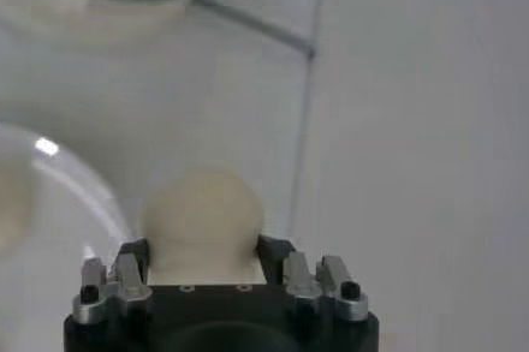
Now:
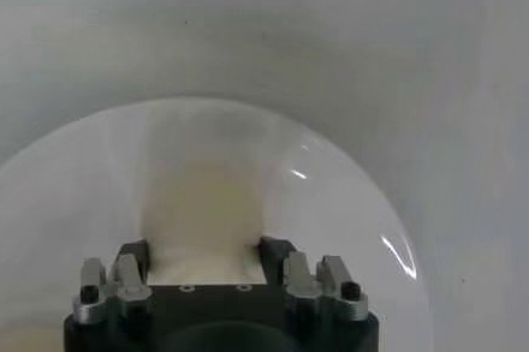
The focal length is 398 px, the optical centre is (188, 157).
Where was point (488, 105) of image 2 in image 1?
[199, 155]
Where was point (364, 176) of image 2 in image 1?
[98, 183]
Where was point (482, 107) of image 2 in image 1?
[195, 156]
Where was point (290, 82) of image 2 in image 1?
[67, 123]
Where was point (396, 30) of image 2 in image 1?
[142, 102]
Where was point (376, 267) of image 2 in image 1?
[104, 242]
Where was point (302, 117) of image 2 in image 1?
[72, 145]
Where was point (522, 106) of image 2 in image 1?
[221, 159]
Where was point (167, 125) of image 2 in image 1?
out of view
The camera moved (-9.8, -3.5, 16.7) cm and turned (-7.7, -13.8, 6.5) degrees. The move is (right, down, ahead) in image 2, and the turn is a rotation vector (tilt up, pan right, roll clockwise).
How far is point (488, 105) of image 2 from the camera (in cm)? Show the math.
Same point in image 1: (199, 155)
Lens distortion: small
Corrected for the turn = (199, 155) rotated by (7.7, 13.8, -6.5) degrees = (295, 93)
Disparity in x = 295 - 488 = -193 px
Pixels from centre = 295 - 188 = 107 px
Depth = (focal length × move right - pixels from centre × move ahead) / disparity = (398 × (-9.8) - 107 × 16.7) / (-193) = (-3900.4 - 1786.9) / (-193) = -5687.3 / (-193) = 29.5 cm
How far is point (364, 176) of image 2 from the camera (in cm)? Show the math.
Same point in image 1: (98, 183)
Lens distortion: small
Corrected for the turn = (98, 183) rotated by (7.7, 13.8, -6.5) degrees = (196, 134)
Disparity in x = 196 - 364 = -168 px
Pixels from centre = 196 - 188 = 8 px
Depth = (focal length × move right - pixels from centre × move ahead) / disparity = (398 × (-9.8) - 8 × 16.7) / (-168) = (-3900.4 - 133.6) / (-168) = -4034 / (-168) = 24.0 cm
